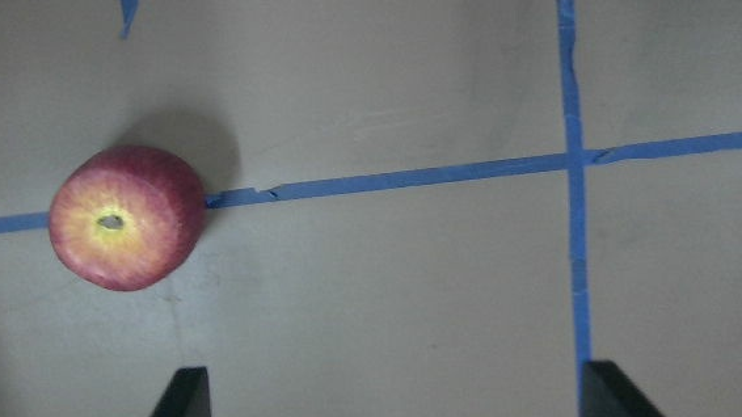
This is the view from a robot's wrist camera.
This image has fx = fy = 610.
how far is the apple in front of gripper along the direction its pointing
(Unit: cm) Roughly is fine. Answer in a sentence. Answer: In the pointing direction, the distance still to close between the jaws and the apple is 14cm.
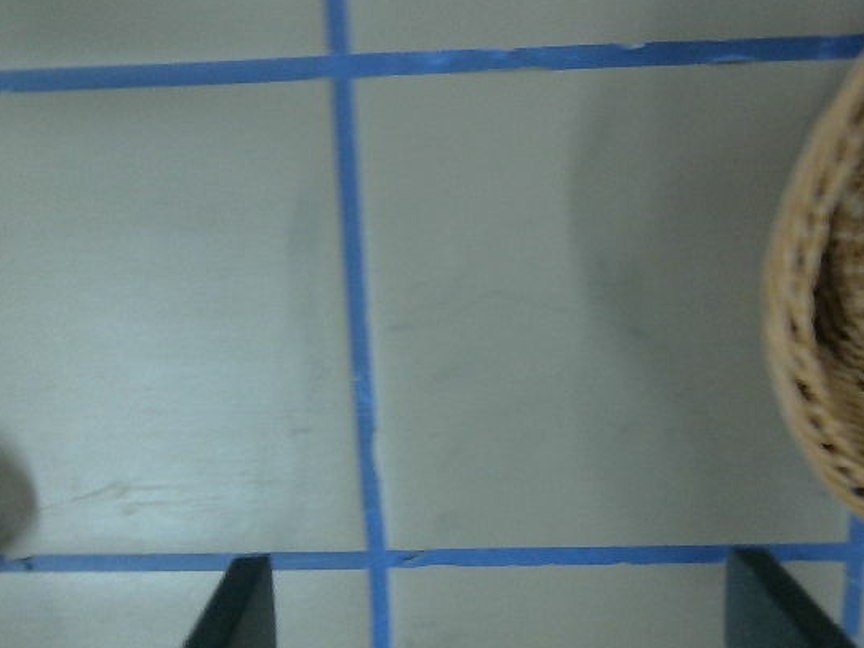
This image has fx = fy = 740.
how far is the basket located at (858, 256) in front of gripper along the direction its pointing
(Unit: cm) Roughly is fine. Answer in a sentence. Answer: In the pointing direction, the distance still to close between the jaws and the basket is 17cm.
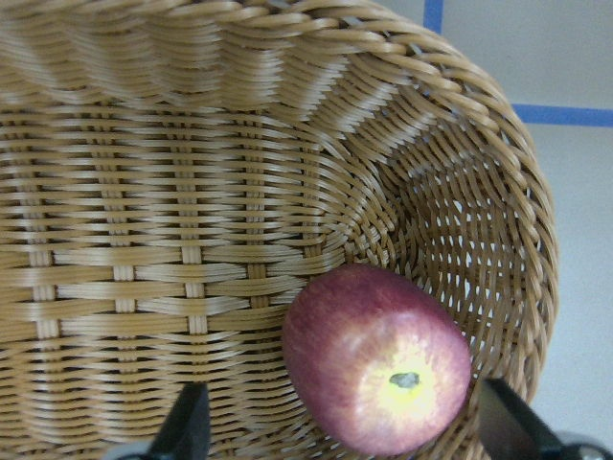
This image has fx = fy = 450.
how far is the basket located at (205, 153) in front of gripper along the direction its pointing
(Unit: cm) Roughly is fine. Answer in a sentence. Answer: In the pointing direction, the distance still to close between the jaws and the basket is 5cm.
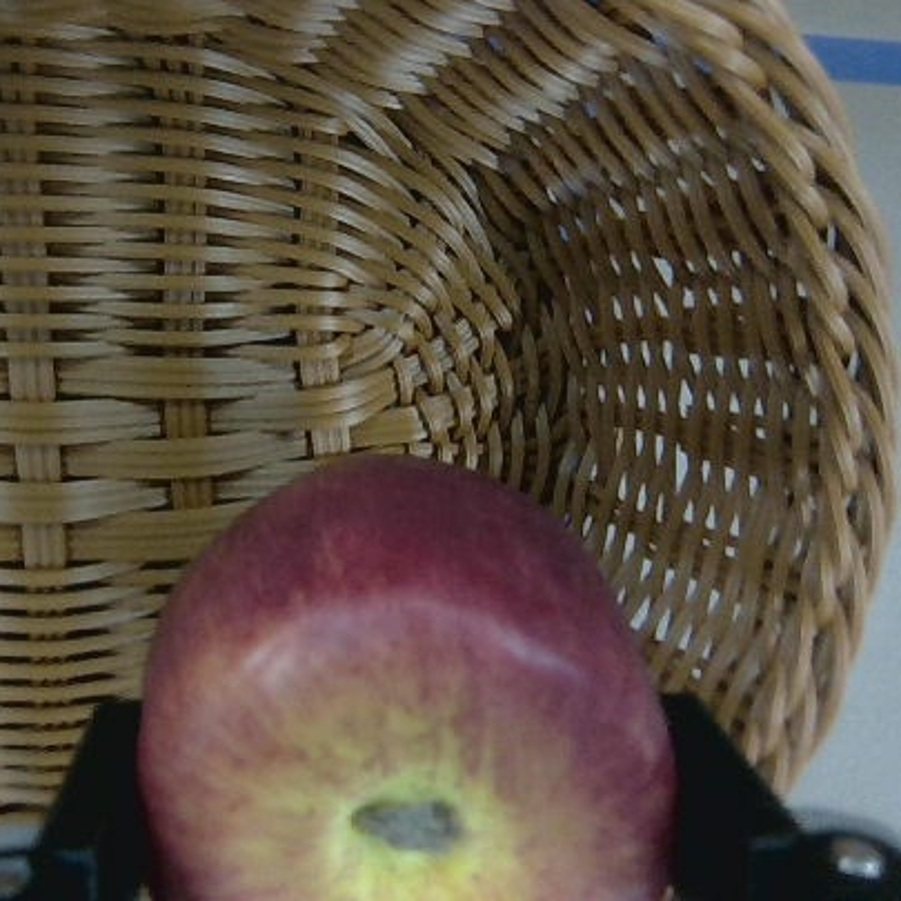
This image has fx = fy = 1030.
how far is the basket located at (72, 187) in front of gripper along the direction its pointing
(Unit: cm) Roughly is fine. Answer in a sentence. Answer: In the pointing direction, the distance still to close between the jaws and the basket is 5cm.
